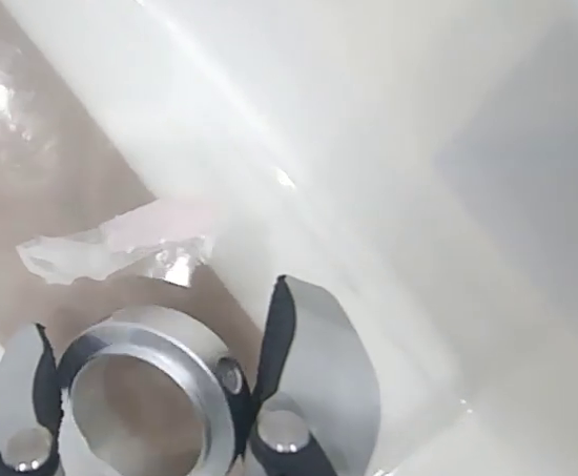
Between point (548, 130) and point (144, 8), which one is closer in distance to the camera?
point (144, 8)

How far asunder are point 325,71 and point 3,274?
96 millimetres

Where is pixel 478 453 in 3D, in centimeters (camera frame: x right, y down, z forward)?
(6.1, 6.9, 16.8)

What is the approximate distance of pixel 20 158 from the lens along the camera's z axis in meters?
0.118

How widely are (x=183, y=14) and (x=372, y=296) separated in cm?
8.8

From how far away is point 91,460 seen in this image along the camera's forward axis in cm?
13.4

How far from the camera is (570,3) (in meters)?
0.151

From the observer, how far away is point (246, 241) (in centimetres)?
13.7

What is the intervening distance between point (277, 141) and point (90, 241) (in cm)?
5.4

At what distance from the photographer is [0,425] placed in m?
0.082

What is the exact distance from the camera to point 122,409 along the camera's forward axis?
115 millimetres

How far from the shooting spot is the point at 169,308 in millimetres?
134

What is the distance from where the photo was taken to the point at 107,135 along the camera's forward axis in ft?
0.406

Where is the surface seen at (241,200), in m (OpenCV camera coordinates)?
(-0.012, -0.010, 0.136)

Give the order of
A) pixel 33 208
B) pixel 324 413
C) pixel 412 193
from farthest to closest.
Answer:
1. pixel 412 193
2. pixel 33 208
3. pixel 324 413

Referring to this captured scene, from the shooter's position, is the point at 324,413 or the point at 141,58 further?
the point at 141,58

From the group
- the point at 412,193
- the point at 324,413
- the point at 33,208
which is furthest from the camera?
the point at 412,193

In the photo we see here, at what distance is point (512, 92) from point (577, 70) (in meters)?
0.018

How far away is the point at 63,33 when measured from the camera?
0.388 feet

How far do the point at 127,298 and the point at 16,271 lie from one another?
0.100 ft

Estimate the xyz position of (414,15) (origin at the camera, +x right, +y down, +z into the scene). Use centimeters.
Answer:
(2.9, -5.2, 14.1)

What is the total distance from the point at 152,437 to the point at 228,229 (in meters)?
0.057
